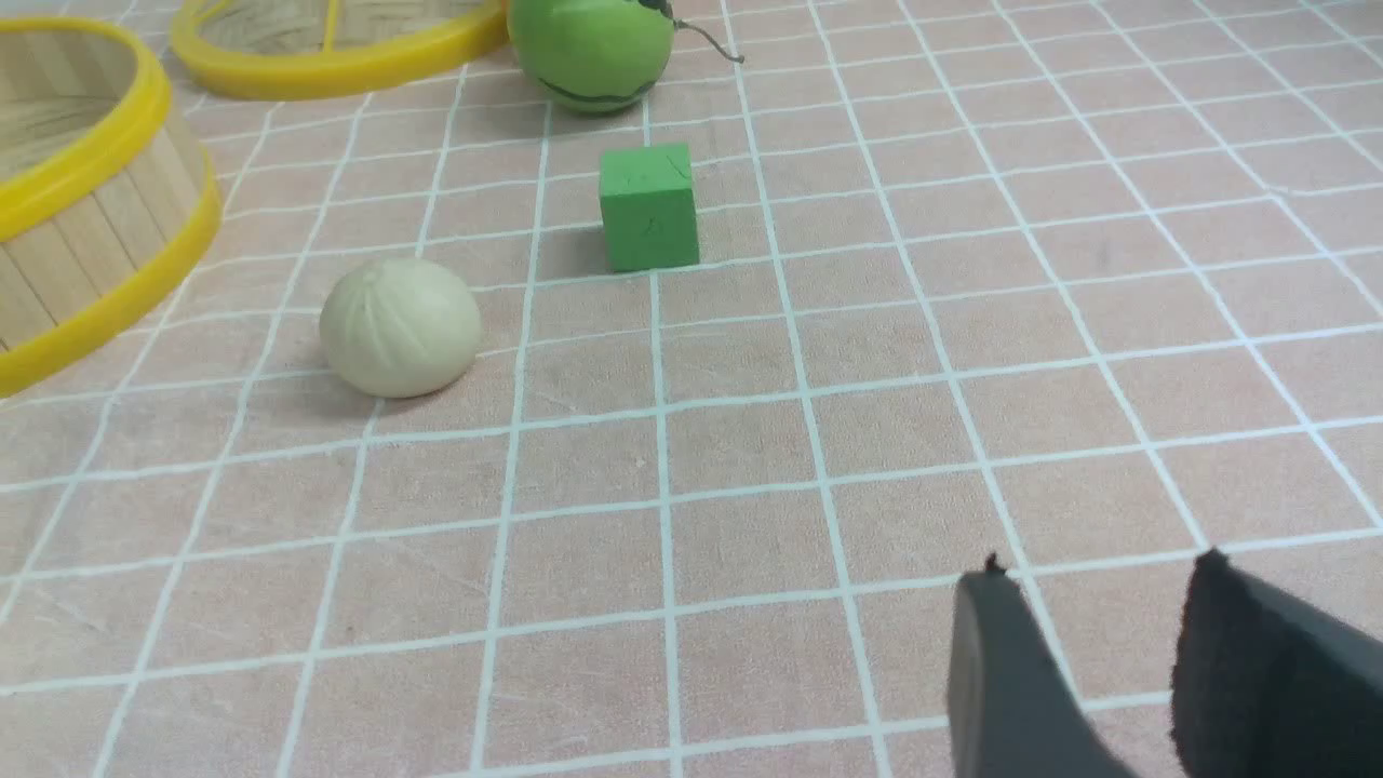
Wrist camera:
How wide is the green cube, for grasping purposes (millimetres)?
35 millimeters

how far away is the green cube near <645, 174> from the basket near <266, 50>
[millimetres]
302 millimeters

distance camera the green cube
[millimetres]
375 millimeters

